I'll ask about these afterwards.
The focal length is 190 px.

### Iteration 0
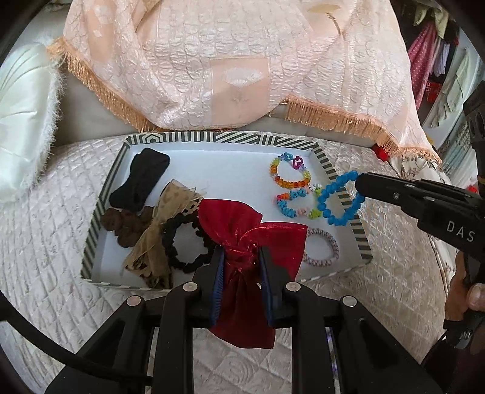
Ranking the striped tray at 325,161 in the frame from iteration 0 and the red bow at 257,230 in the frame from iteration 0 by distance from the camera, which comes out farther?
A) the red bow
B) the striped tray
B) the striped tray
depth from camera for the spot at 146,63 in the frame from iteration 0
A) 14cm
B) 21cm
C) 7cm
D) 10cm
B) 21cm

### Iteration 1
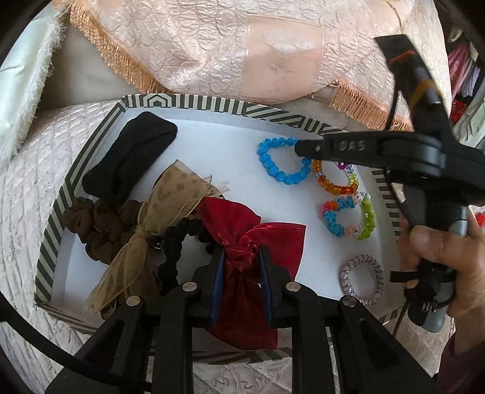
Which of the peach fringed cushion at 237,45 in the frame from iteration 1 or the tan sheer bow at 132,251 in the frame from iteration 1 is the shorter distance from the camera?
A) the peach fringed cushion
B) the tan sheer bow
B) the tan sheer bow
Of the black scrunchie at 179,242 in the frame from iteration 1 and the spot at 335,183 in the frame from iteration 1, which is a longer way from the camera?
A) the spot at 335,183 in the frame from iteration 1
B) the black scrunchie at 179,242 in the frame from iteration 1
A) the spot at 335,183 in the frame from iteration 1
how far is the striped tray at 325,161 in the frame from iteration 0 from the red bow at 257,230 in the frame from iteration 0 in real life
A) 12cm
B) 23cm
B) 23cm
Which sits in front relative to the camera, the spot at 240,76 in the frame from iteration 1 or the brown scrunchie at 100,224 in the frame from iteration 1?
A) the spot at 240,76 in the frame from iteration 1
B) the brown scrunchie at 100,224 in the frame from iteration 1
B) the brown scrunchie at 100,224 in the frame from iteration 1
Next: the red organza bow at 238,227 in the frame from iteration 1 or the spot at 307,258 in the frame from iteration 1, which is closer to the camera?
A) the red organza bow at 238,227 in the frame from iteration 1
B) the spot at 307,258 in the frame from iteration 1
A) the red organza bow at 238,227 in the frame from iteration 1
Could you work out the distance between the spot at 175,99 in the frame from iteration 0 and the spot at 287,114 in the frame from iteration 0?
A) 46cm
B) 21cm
B) 21cm
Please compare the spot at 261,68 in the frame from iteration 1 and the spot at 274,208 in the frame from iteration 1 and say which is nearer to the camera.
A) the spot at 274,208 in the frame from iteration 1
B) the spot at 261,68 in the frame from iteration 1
A) the spot at 274,208 in the frame from iteration 1
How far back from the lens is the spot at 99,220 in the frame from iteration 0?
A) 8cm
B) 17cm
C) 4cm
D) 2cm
B) 17cm
